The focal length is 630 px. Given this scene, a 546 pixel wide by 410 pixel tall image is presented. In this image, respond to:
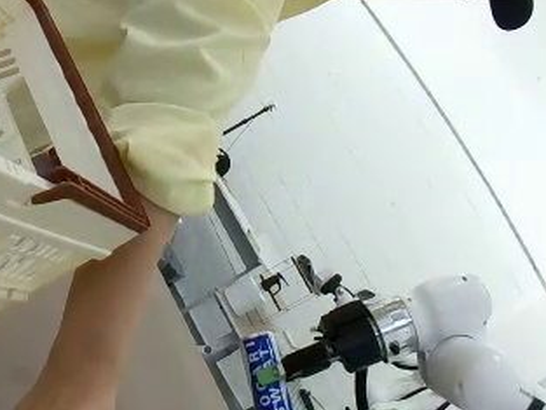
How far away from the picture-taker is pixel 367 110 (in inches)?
161.46

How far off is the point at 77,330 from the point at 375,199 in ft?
11.918

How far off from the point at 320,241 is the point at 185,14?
3472 mm

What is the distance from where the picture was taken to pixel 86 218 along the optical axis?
0.389 metres

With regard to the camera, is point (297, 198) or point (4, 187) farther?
point (297, 198)

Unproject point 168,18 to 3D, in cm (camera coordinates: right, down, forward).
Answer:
(-9.8, -18.4, 59.8)

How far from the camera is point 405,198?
3.976 m

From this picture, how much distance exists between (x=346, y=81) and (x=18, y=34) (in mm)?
3772

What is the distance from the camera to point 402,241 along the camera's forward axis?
12.925ft

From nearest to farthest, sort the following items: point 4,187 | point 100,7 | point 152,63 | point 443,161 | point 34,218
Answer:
1. point 4,187
2. point 34,218
3. point 152,63
4. point 100,7
5. point 443,161

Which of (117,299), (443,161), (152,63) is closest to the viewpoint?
(117,299)

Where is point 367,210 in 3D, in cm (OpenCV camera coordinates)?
(60.1, 2.8, 400.0)

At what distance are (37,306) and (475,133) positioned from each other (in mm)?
3645

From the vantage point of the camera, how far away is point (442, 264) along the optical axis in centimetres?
388.0

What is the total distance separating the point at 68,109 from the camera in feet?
1.545

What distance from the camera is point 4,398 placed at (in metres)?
0.547

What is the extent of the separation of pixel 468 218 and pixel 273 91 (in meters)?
1.523

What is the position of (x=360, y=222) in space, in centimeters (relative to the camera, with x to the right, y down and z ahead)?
(55.6, 10.5, 399.5)

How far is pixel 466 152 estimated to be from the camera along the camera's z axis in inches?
155.94

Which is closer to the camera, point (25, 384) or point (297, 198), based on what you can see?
point (25, 384)

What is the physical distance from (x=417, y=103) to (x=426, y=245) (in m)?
0.912

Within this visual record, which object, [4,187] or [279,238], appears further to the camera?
[279,238]

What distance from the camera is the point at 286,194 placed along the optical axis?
4.099m
